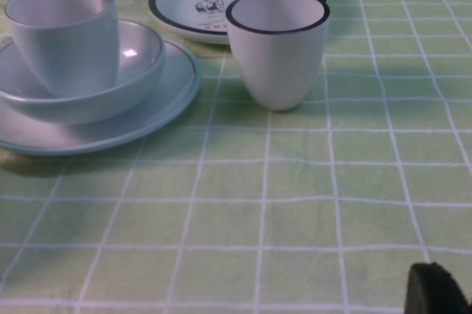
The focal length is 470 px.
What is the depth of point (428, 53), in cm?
45.3
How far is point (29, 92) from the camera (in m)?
0.354
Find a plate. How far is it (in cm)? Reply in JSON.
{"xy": [187, 2], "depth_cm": 53.0}
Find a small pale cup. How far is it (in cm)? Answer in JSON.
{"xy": [277, 19], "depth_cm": 37.7}
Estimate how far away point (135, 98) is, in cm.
34.0
